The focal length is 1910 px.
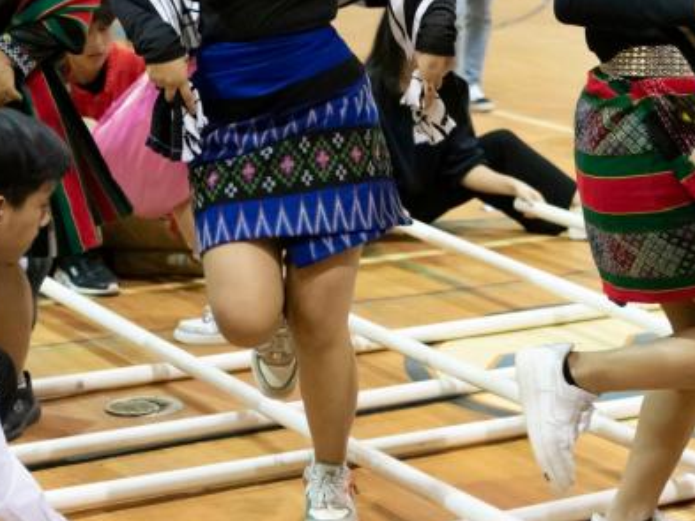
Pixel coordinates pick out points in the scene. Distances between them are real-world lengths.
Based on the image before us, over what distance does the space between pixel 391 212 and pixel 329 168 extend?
18 cm

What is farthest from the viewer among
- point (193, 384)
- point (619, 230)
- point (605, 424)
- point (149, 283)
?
point (149, 283)

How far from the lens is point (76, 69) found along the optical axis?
18.4 feet

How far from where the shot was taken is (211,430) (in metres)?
4.41

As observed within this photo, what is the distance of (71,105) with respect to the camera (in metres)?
4.15

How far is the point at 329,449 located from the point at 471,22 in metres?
5.41

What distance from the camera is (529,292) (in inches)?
222

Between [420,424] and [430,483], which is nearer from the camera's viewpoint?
[430,483]

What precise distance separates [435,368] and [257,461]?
1.81 feet

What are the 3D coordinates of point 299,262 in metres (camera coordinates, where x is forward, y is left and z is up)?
(3.53, 0.09, 0.00)

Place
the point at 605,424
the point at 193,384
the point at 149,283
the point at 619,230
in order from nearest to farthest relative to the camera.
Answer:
the point at 619,230
the point at 605,424
the point at 193,384
the point at 149,283

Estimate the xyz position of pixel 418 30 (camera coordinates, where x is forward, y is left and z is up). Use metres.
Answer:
(3.54, -0.13, 0.43)

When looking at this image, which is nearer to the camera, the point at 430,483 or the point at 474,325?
the point at 430,483

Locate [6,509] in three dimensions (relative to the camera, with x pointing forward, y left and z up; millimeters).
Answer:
(3018, 530, -387)

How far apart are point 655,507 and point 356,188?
802 mm

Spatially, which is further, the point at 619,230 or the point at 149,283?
the point at 149,283

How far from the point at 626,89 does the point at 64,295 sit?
2.46 meters

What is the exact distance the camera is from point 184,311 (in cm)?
557

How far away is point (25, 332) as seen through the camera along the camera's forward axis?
4.17 metres

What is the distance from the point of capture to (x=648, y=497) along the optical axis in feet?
11.3

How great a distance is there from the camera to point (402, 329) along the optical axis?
5.24 m

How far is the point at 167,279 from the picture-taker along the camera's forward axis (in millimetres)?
5963

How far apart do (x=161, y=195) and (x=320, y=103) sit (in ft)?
5.57
